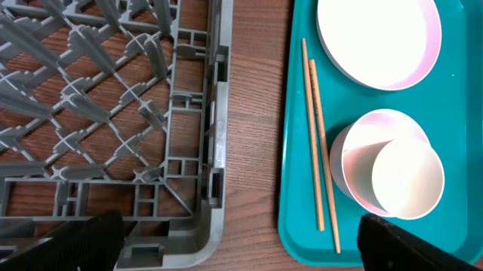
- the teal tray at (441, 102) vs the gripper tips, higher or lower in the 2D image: higher
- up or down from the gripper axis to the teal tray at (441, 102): down
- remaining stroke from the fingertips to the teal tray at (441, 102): 27.1 cm
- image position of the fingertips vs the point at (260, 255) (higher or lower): higher
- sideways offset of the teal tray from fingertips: 29.2 cm right
